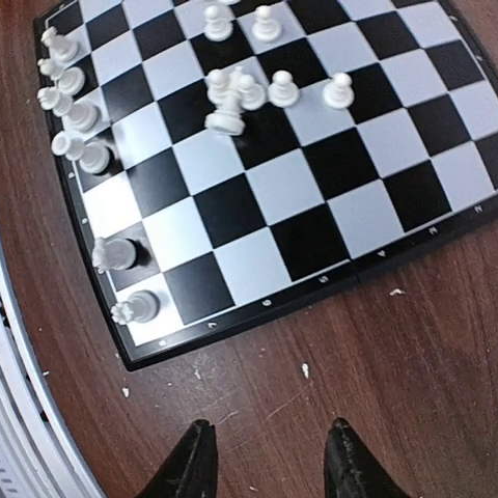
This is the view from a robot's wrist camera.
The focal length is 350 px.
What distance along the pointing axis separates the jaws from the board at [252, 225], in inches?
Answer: Around 4.3 in to go.
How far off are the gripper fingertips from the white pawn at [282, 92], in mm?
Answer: The gap is 157 mm.
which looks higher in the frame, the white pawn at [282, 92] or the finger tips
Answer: In the frame, the white pawn at [282, 92] appears higher than the finger tips.
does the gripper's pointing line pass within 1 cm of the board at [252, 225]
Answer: no
